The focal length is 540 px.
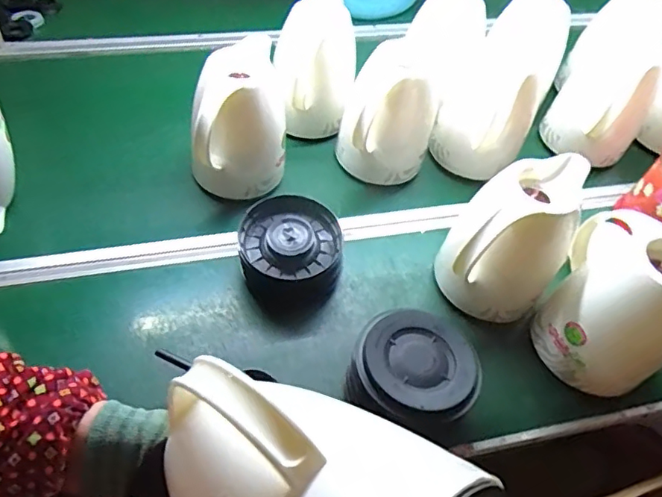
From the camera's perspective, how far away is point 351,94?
0.813 metres

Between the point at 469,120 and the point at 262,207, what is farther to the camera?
the point at 469,120

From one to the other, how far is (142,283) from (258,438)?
448 millimetres

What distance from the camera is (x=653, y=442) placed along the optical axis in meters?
1.042

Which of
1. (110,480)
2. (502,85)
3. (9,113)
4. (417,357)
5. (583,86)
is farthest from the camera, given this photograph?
(583,86)

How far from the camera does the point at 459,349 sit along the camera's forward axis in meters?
0.608

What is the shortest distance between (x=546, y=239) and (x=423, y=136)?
9.92 inches

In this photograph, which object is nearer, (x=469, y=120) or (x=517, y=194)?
(x=517, y=194)

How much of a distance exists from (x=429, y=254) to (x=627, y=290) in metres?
0.258

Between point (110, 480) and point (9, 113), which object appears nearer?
point (110, 480)

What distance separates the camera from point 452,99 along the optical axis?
3.209 feet

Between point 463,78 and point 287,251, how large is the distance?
1.657 feet

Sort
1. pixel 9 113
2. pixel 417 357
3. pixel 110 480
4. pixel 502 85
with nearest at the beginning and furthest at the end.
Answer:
pixel 110 480
pixel 417 357
pixel 9 113
pixel 502 85

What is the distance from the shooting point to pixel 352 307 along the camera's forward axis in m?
0.709

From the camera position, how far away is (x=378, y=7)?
3.356 feet

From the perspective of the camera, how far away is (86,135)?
2.437ft

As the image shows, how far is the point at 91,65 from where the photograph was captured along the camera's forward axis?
2.639ft

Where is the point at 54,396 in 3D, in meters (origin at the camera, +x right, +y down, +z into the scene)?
(-0.189, 0.101, 0.352)

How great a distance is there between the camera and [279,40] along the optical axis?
77.3cm

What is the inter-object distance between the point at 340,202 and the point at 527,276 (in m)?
0.322

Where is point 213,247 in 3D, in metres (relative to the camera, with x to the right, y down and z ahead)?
(-0.160, -0.002, 0.717)

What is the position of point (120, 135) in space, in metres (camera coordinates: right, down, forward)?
(-0.309, -0.165, 0.765)

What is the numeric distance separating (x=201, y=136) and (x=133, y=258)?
18.8 cm
